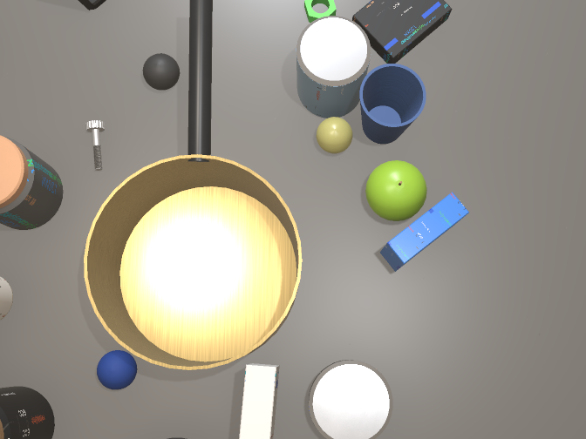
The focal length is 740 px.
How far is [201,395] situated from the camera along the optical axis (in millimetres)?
776

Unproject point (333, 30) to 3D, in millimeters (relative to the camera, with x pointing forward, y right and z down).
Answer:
(729, 40, -187)

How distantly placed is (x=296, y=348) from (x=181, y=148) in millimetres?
253

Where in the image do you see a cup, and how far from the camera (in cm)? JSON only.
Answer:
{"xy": [390, 101], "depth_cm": 81.2}

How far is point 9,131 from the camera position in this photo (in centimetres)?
83.0

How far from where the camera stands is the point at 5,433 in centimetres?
65.1

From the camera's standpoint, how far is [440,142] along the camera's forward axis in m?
0.82

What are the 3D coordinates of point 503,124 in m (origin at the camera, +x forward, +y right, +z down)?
(0.824, 0.237, -0.107)

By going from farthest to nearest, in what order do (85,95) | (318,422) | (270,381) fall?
(85,95)
(318,422)
(270,381)

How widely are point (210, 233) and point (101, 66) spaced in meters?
0.23

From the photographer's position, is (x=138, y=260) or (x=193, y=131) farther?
(x=138, y=260)

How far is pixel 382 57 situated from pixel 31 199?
405mm

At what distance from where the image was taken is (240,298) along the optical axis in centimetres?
78.9

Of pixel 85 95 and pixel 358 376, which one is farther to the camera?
pixel 85 95

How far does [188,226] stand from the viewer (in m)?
0.80

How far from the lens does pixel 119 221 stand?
0.75 metres

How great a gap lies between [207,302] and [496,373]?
1.034 ft

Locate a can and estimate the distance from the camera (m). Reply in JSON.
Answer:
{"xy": [350, 401], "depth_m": 0.739}

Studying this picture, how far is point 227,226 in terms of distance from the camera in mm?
803
